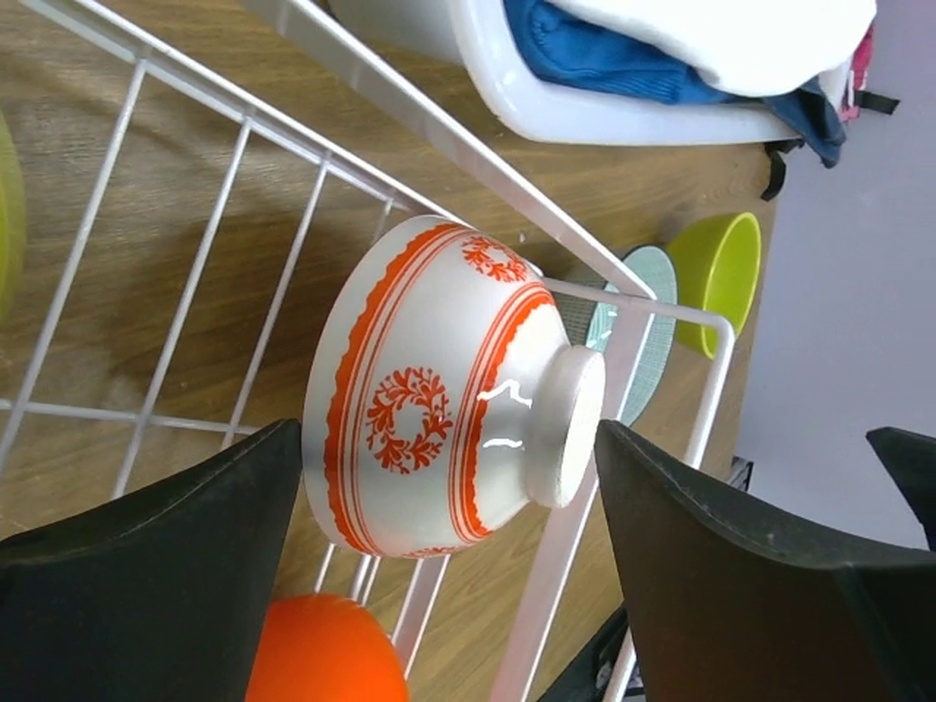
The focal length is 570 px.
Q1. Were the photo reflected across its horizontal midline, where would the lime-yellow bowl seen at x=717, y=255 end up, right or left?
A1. right

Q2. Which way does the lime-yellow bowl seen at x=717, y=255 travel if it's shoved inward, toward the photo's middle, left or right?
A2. left

